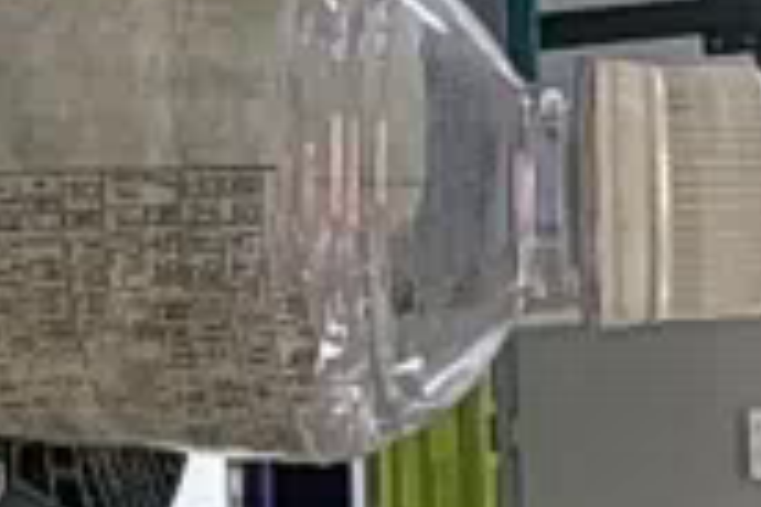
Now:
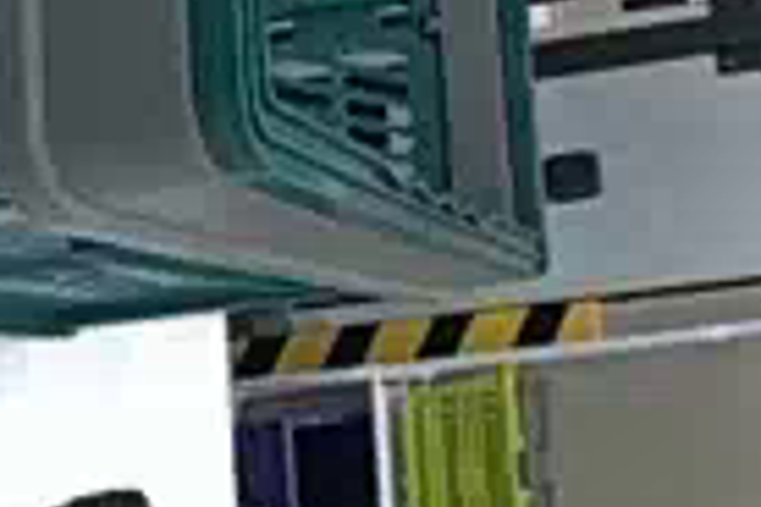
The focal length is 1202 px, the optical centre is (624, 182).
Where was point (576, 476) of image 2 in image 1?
[542, 443]
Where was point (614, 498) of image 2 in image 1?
[581, 466]
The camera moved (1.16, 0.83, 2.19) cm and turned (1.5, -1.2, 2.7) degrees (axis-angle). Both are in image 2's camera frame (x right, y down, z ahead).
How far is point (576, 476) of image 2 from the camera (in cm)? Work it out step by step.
Same point in image 1: (542, 443)
Lens distortion: small
Corrected for the turn = (542, 443) rotated by (-1.5, 1.2, -2.7) degrees = (580, 479)
Disparity in x = 580 - 576 = 4 px, too small to triangulate
Depth ~ 223.7 cm
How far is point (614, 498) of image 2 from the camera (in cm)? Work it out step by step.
Same point in image 1: (581, 466)
Lens distortion: small
Corrected for the turn = (581, 466) rotated by (-1.5, 1.2, -2.7) degrees = (620, 500)
Disparity in x = 620 - 614 = 6 px, too small to triangulate
Depth ~ 221.6 cm
